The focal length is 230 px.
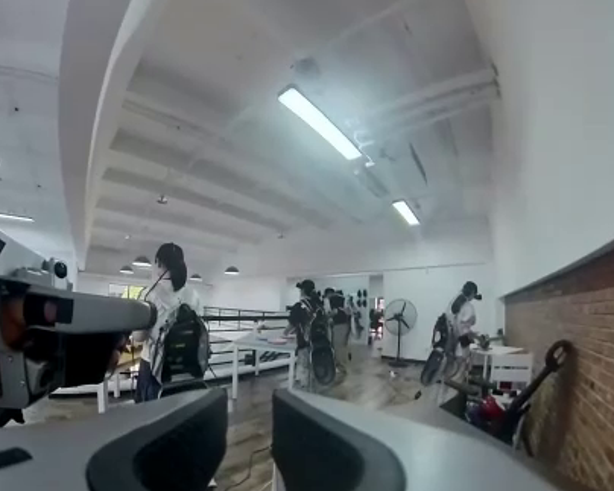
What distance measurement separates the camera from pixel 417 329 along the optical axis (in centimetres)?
490.7

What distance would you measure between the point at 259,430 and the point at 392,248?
4949 mm

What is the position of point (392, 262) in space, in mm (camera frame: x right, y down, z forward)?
(2076, 369, 5607)

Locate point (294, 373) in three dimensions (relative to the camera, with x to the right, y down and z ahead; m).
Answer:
(-0.105, 1.561, 2.577)

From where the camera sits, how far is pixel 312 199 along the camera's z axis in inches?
203.40

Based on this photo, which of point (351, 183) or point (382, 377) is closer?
point (382, 377)

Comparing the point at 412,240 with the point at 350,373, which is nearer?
the point at 350,373

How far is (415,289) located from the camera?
519.0 centimetres

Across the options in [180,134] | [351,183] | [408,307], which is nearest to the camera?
[180,134]

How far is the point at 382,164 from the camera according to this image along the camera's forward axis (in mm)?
2780

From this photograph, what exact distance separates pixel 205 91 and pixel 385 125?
1.860 metres

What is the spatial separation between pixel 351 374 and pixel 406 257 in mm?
2972

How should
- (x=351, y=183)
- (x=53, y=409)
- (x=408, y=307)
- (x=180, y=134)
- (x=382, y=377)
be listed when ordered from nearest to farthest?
(x=53, y=409) < (x=180, y=134) < (x=382, y=377) < (x=351, y=183) < (x=408, y=307)

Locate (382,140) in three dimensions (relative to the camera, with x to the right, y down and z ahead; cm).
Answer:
(74.6, -101.0, 221.2)

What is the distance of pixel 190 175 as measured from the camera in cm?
359.1

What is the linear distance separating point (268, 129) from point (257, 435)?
353.0cm

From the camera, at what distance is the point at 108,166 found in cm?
326.6

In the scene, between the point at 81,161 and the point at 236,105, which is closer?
the point at 81,161

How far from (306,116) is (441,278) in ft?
14.856

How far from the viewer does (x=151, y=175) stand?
12.456 ft

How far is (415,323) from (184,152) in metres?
5.702

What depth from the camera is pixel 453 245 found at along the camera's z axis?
492.1 cm

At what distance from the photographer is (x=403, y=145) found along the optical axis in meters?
2.601
